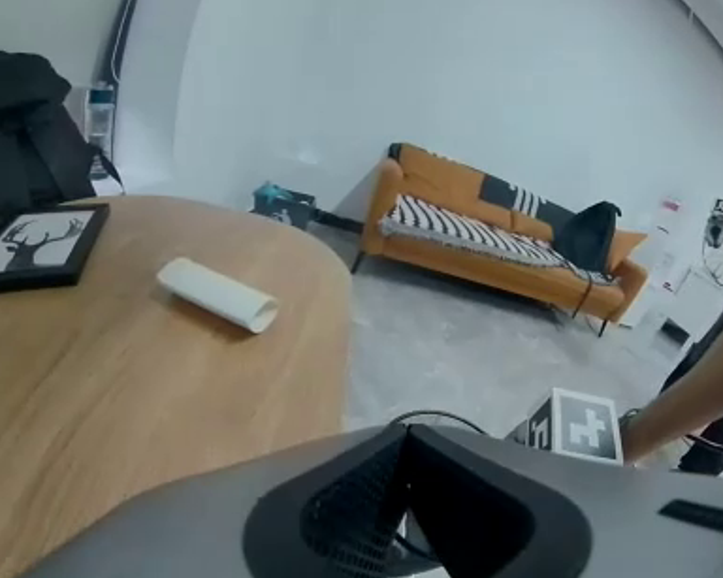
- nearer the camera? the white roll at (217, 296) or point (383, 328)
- The white roll at (217, 296)
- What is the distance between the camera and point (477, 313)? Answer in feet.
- Approx. 4 ft
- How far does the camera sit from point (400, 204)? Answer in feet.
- Approx. 4 ft
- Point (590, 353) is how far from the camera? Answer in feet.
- Approx. 4 ft
